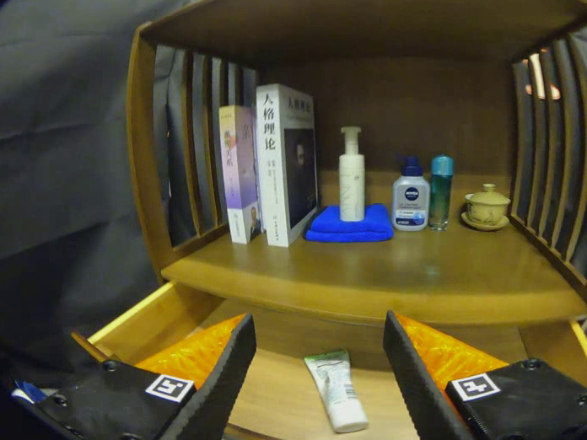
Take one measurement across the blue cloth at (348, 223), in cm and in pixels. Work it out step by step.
Real span ≈ 12.2 cm
Edge pixels: (311, 224), (390, 222)
Span in the image = √((390 - 311)² + (224 - 222)²) = 79 px
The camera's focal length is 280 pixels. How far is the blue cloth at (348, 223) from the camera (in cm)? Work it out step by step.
Distance from the camera = focal length × real span / span in the image = 280 × 12.2 / 79 = 43.2 cm
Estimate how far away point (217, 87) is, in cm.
40.5
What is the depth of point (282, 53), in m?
0.424
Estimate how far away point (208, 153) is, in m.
0.406
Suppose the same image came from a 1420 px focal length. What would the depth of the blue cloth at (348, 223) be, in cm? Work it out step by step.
Distance from the camera = focal length × real span / span in the image = 1420 × 12.2 / 79 = 219.3 cm
